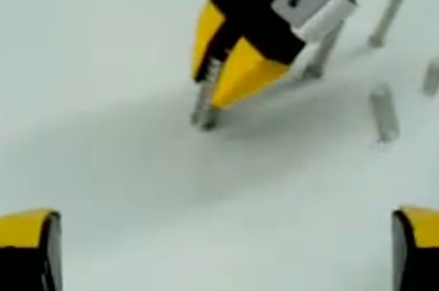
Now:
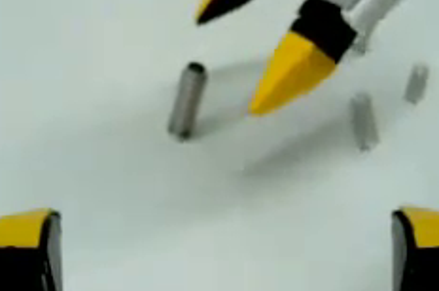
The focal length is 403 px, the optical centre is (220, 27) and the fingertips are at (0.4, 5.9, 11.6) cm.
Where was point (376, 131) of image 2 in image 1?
[396, 123]
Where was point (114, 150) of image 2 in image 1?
[120, 146]
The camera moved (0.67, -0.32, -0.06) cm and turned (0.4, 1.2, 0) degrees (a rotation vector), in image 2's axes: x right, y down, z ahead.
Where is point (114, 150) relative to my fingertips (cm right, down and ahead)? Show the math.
In image 1: (120, 146)
Lens distortion: too large to triangulate
Depth ≈ 23.5 cm
Right of the camera ≈ -6.5 cm
Down from the camera ≈ 7.6 cm
Offset = (right, down, depth) - fingertips = (-6.5, 7.6, 23.5) - (0.4, 5.9, 11.6) = (-6.9, 1.7, 11.9) cm
Between the fingers? no
